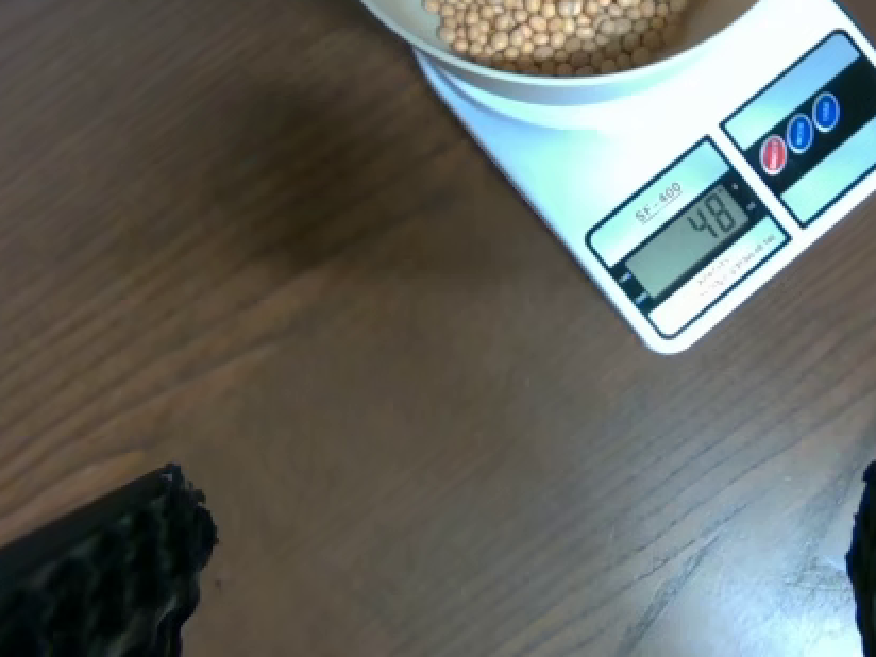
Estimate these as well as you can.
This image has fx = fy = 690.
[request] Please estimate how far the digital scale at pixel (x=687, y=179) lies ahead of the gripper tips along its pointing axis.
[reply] Around 20.3 cm.
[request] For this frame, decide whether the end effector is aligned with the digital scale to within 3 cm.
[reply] No.
